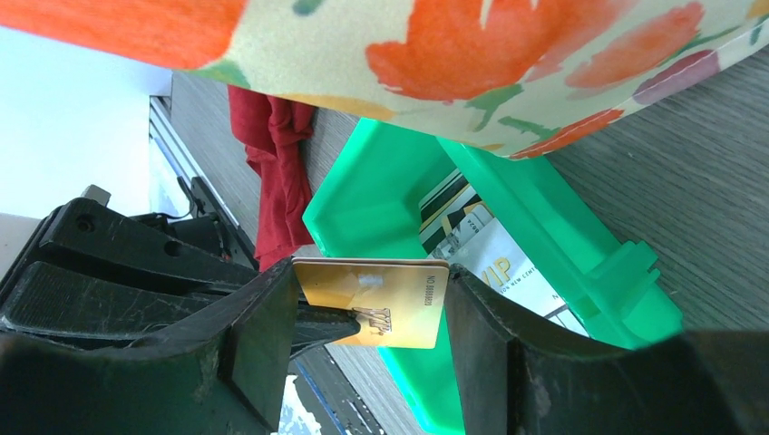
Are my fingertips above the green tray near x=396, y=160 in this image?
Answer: no
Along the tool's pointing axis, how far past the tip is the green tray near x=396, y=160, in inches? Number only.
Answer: 3.4
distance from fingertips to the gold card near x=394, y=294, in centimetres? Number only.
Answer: 1.3
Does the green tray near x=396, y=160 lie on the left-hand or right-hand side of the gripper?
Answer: right
